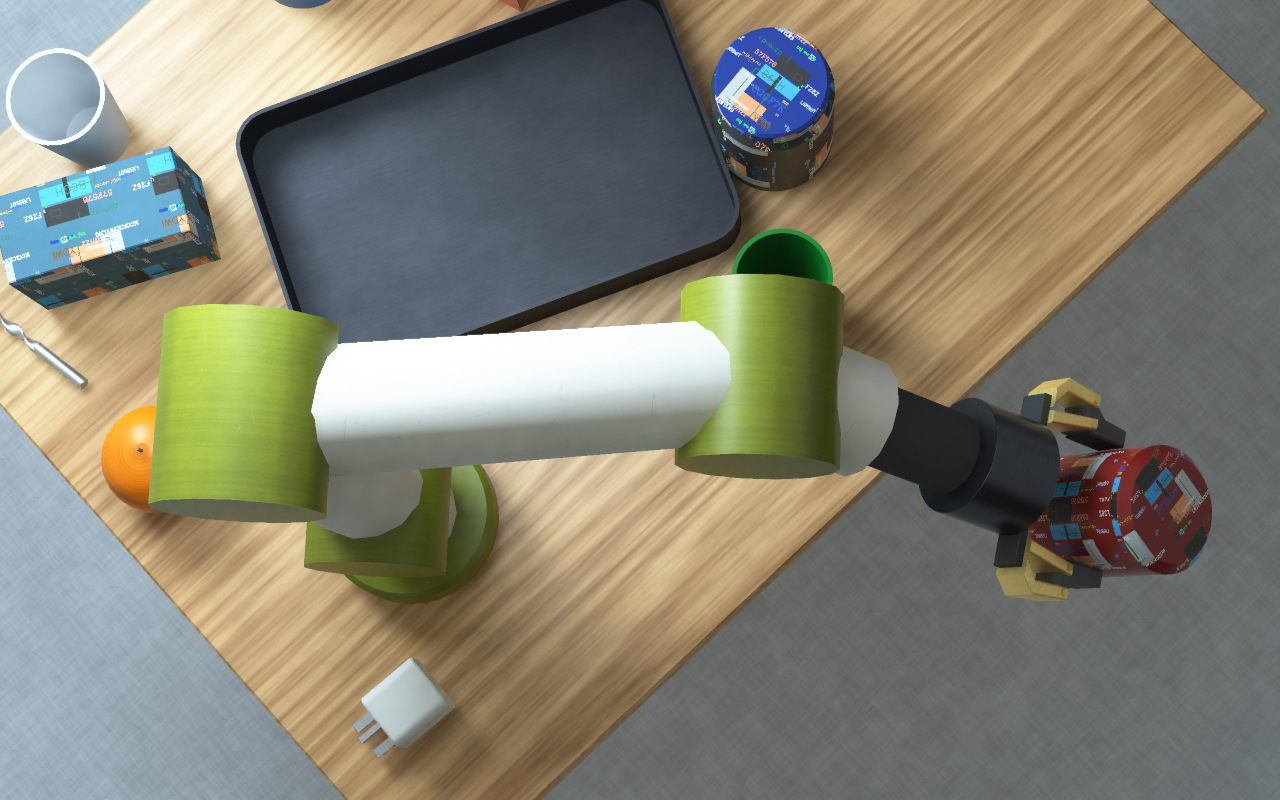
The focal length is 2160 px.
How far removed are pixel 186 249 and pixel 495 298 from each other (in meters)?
0.215

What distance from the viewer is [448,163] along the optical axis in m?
1.533

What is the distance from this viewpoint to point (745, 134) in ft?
4.611

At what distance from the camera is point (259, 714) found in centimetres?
210.0

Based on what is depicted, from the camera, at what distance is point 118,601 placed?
2131mm

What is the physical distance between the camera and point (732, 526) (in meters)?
1.473

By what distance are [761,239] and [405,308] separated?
275 millimetres

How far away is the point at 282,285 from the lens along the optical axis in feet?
4.881

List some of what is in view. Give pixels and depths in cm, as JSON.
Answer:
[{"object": "cup", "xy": [66, 107], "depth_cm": 154.5}, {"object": "box", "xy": [106, 229], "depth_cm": 146.2}]

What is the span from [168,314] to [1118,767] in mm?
1226

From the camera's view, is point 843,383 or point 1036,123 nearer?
point 843,383

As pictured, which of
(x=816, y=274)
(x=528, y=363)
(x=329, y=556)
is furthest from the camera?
(x=816, y=274)

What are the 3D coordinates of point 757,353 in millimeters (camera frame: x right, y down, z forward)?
(62, -25, 1147)

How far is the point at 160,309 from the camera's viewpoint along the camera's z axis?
1.532 metres

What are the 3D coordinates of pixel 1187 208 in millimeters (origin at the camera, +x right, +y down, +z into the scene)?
(538, -188, 2124)

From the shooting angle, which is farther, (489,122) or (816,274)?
(489,122)

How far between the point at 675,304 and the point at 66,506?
89.7 cm

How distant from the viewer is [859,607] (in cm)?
207.6
